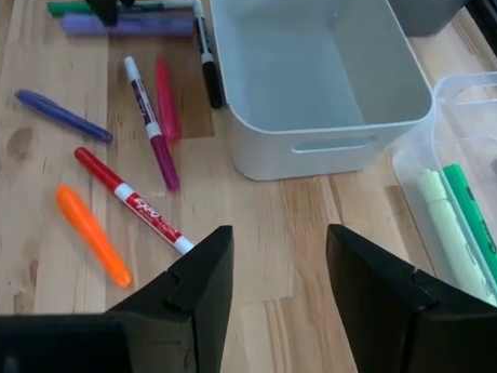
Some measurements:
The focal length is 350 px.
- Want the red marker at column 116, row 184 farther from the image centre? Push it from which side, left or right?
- Right
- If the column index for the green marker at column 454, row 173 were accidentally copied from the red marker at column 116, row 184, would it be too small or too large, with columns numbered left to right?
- Too small
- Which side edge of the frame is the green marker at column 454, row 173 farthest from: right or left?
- Left
